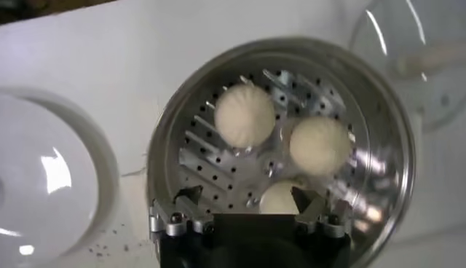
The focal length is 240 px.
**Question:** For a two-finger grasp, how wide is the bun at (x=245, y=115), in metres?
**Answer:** 0.077m

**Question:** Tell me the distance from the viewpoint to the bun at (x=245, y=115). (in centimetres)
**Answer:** 27.0cm

